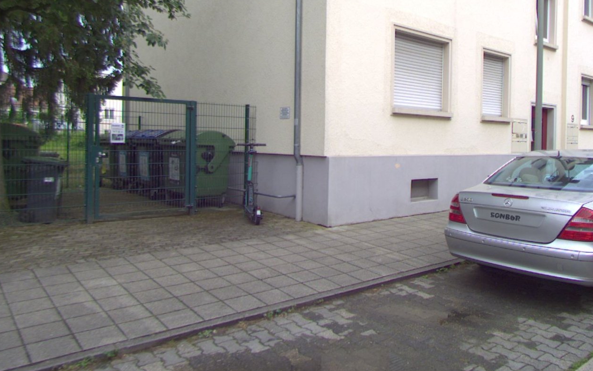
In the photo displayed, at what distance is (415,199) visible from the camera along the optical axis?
29.0 feet

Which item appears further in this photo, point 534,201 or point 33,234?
point 33,234

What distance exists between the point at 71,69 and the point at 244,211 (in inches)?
405

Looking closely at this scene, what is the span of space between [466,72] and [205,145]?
18.1ft

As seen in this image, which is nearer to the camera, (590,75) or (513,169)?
(513,169)

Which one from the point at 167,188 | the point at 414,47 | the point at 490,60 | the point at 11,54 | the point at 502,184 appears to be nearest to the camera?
the point at 502,184

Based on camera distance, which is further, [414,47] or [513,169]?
[414,47]

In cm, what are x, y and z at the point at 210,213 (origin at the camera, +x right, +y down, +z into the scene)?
(-149, 46, 840)

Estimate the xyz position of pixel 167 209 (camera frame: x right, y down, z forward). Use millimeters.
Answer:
(-2138, 364, 8003)

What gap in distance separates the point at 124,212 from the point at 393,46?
5.44 metres

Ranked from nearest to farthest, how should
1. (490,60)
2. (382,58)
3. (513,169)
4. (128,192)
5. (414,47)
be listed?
(513,169) → (382,58) → (414,47) → (490,60) → (128,192)

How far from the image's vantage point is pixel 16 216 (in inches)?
276

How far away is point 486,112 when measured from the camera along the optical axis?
10.4 metres

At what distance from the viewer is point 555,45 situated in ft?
39.3

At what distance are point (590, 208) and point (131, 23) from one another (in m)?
5.58

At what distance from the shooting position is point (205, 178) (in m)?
8.80

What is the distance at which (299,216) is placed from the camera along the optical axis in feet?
25.9

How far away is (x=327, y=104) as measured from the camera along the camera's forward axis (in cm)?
735

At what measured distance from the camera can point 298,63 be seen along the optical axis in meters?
7.65

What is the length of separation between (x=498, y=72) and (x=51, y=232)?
9.49 meters

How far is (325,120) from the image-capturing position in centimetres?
735

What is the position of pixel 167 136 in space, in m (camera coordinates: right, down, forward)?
(-2.51, -0.94, 9.30)

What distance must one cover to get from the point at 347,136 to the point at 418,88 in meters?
2.24
